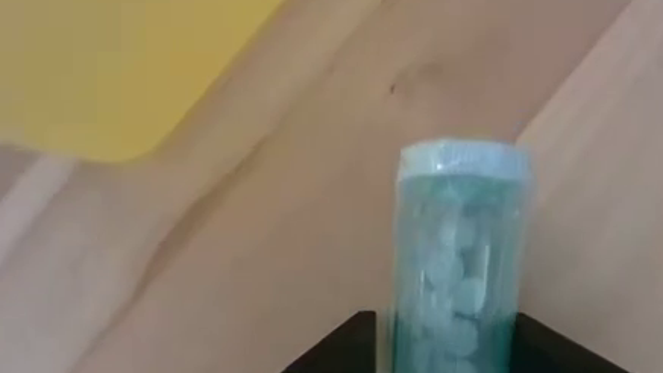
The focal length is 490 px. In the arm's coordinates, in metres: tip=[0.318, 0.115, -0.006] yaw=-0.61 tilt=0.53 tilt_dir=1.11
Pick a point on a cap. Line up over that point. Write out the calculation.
Cap: at (465, 159)
Spot straight below the gripper: (438, 341)
Gap right in the image: about 0.006 m
Gap up in the image: about 0.035 m
Image right, in the arm's axes = (cos(yaw), sin(yaw)) = (cos(-0.61), sin(-0.61)) = (0.820, -0.573)
Image up, in the arm's axes = (-sin(yaw), cos(yaw)) = (0.573, 0.820)
Move = gap right * image right + gap up * image up = 0.006 * (0.820, -0.573) + 0.035 * (0.573, 0.820) = (0.025, 0.025) m
Target = tip + move = (0.318, 0.115) + (0.025, 0.025) = (0.343, 0.140) m
Length of the move = sqrt(0.025^2 + 0.025^2) = 0.035 m
Already lined up (within 0.02 m)? 0.035 >= 0.02, so no
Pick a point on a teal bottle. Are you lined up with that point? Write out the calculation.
Teal bottle: at (455, 343)
Spot straight below the gripper: (438, 341)
Gap right in the image: about 0.004 m
Gap up in the image: about -0.001 m
Image right, in the arm's axes = (cos(yaw), sin(yaw)) = (cos(-0.61), sin(-0.61)) = (0.820, -0.573)
Image up, in the arm's axes = (-sin(yaw), cos(yaw)) = (0.573, 0.820)
Move = gap right * image right + gap up * image up = 0.004 * (0.820, -0.573) + (-0.001) * (0.573, 0.820) = (0.003, -0.003) m
Target = tip + move = (0.318, 0.115) + (0.003, -0.003) = (0.321, 0.112) m
Length of the move = sqrt(0.003^2 + (-0.003)^2) = 0.004 m
Lined up (within 0.02 m)? 0.004 < 0.02, so yes
